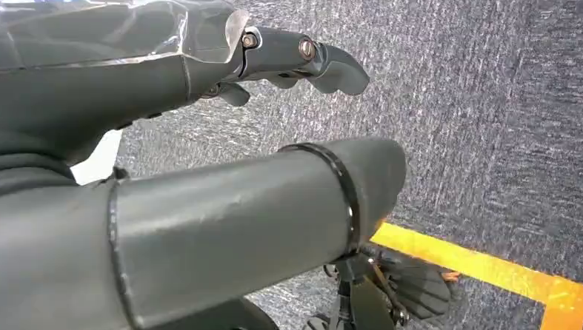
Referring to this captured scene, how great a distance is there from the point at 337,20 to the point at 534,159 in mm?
459

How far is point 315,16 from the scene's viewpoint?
73.0 centimetres

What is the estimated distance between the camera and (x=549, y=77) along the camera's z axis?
1.642ft

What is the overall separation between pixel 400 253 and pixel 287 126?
35.7cm

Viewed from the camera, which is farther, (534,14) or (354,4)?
(354,4)

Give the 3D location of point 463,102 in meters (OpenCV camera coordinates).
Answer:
(0.296, -0.108, 0.557)

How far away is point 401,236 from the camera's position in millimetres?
582

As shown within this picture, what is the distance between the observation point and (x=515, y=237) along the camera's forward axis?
1.635ft

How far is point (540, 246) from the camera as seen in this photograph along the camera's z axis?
48.2 cm

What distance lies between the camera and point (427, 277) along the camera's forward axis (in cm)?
54.8

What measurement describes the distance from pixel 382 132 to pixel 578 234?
1.076 feet

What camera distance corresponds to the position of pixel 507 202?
0.508 m

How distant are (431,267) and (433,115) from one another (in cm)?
26.7

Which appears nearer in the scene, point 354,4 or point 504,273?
point 504,273

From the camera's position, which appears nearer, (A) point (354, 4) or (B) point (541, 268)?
(B) point (541, 268)

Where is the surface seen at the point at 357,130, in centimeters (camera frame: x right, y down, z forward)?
(13.3, -6.9, 65.2)

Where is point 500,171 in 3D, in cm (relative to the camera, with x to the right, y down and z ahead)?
(33.5, 1.0, 51.8)

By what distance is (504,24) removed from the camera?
1.769 ft

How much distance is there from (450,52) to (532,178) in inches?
9.92

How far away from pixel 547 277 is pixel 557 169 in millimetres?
160

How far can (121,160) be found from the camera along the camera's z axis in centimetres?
106.7
